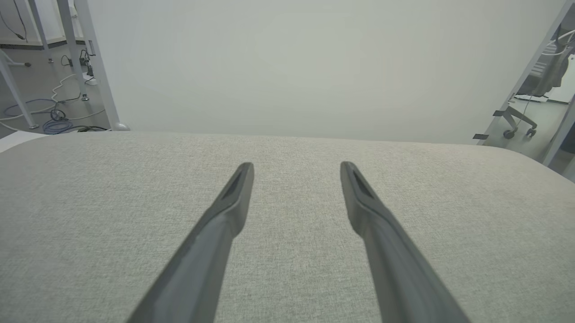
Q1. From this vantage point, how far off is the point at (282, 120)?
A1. 0.641 meters

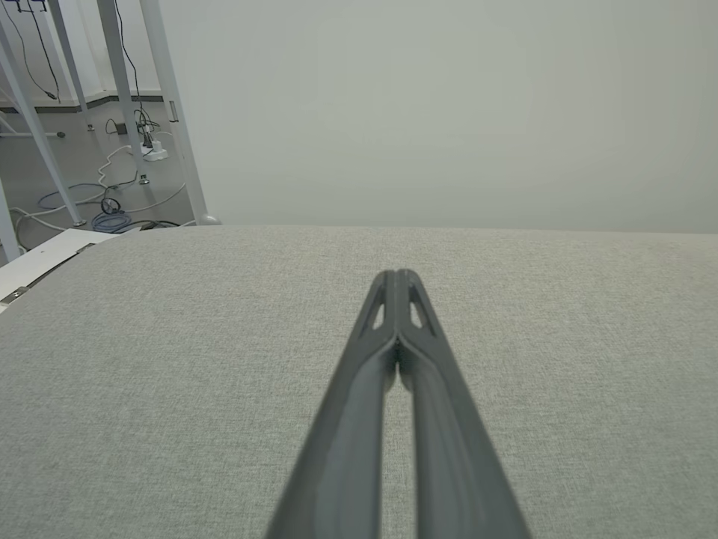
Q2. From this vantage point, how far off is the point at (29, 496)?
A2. 0.206 meters

